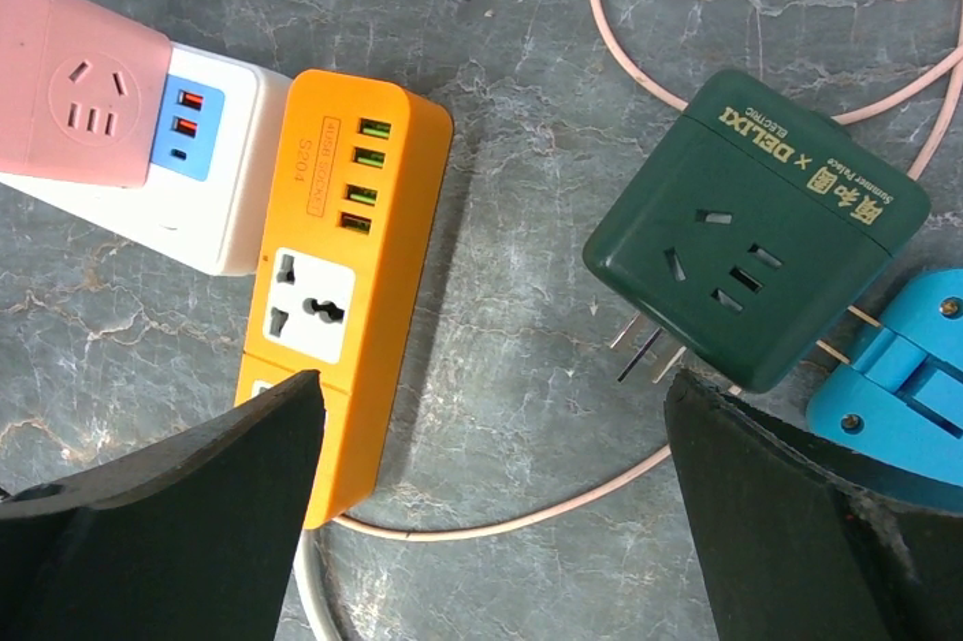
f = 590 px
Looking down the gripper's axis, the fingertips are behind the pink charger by 9.2 cm.
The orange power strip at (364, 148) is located 9.4 cm from the end effector's fingertips.
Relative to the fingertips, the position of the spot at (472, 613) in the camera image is lower.
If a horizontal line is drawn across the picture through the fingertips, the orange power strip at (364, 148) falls above it.
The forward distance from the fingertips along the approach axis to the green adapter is 1.8 cm.
